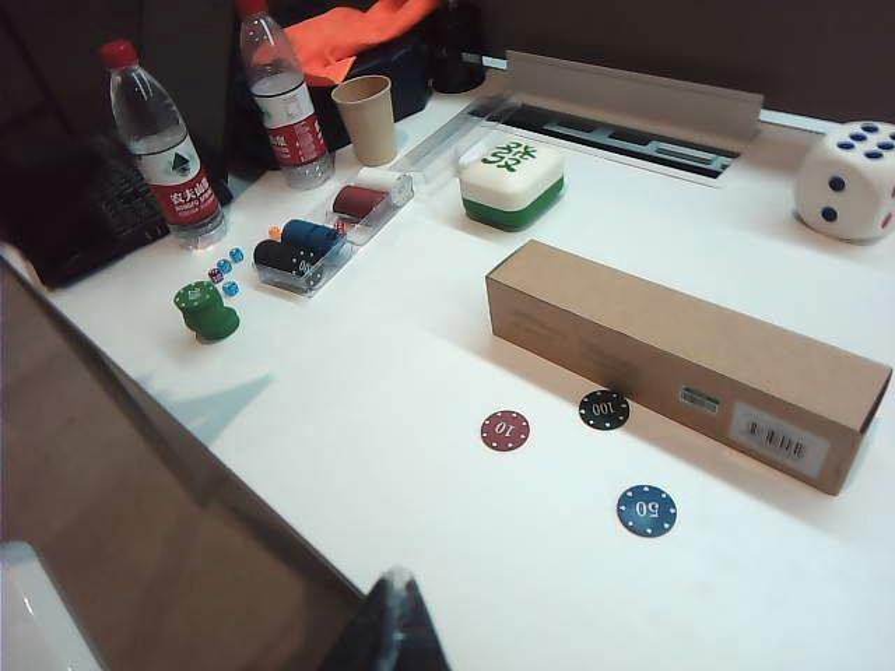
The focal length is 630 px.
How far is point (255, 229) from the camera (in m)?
0.771
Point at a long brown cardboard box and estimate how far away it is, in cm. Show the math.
Location: (681, 355)
Endpoints: (488, 298), (866, 433)
Apparent size = sqrt((866 - 488)^2 + (433 - 298)^2) = 401 px
True size: about 28.9 cm
Distance = focal length * true size / apparent size = 630 * 28.9 / 401 = 45.4 cm
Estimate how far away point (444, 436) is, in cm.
50.6
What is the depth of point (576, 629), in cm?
38.5
